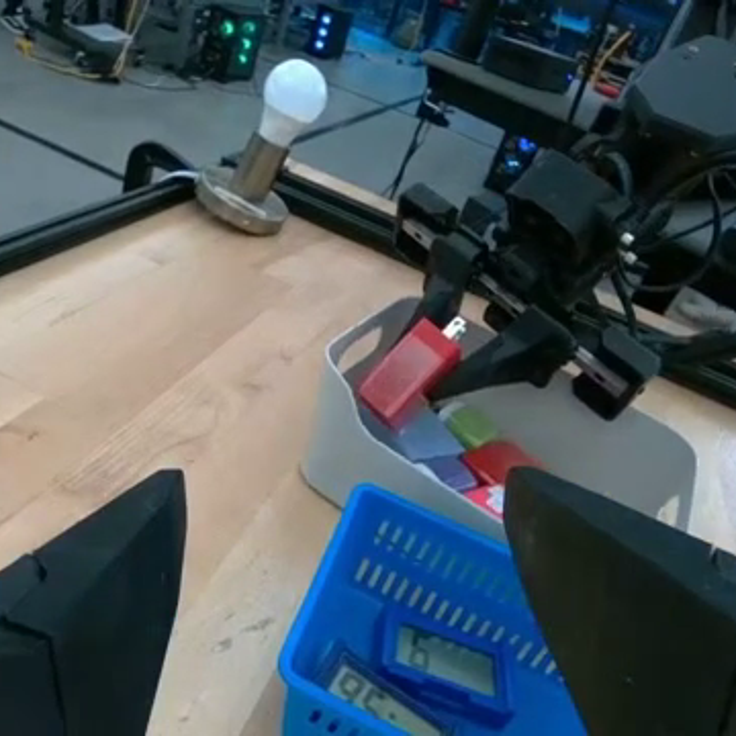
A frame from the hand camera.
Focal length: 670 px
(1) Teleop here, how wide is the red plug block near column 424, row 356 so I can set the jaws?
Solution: About 0.029 m across.
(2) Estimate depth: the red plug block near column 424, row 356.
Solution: About 0.366 m.
